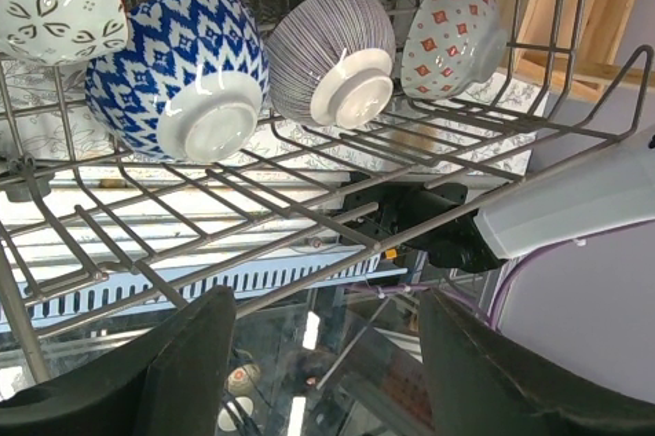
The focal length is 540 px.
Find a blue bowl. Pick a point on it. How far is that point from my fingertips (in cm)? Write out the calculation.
Where the fingertips would meet: at (319, 302), depth ≈ 14.9 cm
Blue bowl: at (190, 76), depth ≈ 29.0 cm
Ahead = object depth - fingertip depth = 29.0 - 14.9 = 14.1 cm
Right of the fingertips ≈ -7.3 cm
Down from the fingertips ≈ -10.3 cm
Straight-line distance = √(ahead² + right² + down²) = √(14.1² + (-7.3)² + (-10.3)²) = 18.9 cm
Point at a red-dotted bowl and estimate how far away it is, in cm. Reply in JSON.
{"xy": [452, 29], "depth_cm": 42.8}
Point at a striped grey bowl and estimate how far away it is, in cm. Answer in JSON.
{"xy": [335, 55], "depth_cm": 35.4}
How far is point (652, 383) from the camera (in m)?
0.735
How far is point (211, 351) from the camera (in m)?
0.132
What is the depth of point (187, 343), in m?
0.111
